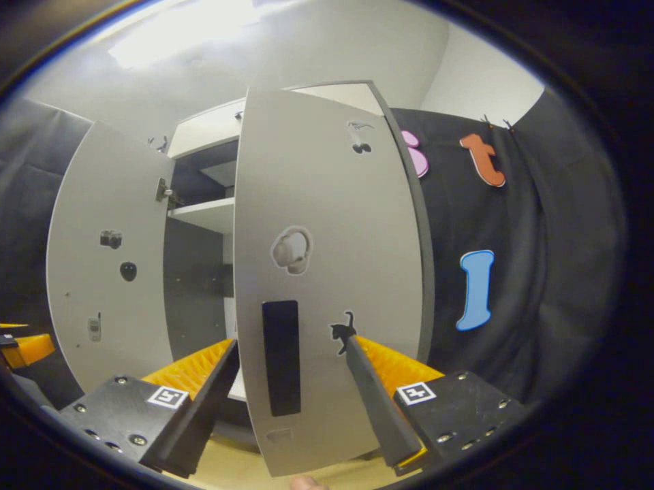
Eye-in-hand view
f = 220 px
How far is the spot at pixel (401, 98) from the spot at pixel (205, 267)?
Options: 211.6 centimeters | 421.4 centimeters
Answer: 211.6 centimeters
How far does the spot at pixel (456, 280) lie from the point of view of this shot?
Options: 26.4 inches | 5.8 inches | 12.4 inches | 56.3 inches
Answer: 26.4 inches
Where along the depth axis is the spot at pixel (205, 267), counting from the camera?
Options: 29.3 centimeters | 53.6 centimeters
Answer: 53.6 centimeters
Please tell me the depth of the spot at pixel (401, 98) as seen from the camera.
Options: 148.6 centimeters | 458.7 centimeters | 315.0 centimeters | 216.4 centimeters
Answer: 148.6 centimeters
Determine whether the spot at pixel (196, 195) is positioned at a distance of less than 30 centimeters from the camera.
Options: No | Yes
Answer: No
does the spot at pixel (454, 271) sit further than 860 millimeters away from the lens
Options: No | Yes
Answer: No
